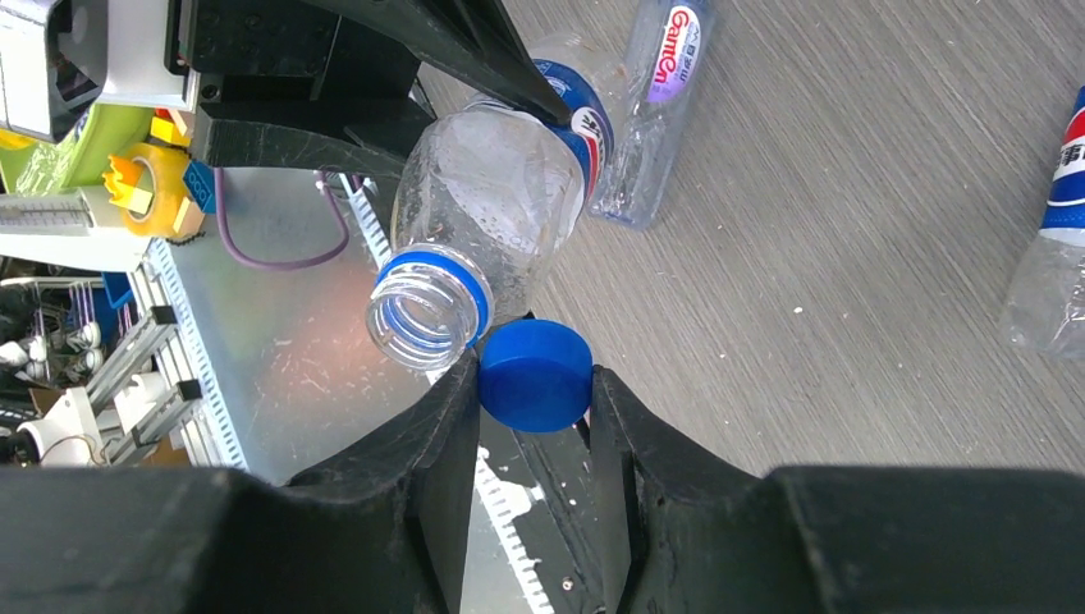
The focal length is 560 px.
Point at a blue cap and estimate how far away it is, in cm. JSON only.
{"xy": [536, 354], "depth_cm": 13.1}
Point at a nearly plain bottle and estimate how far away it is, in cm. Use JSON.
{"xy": [503, 172], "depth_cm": 16.8}
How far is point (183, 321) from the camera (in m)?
0.764
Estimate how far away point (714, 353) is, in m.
0.413
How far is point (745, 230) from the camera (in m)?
0.398
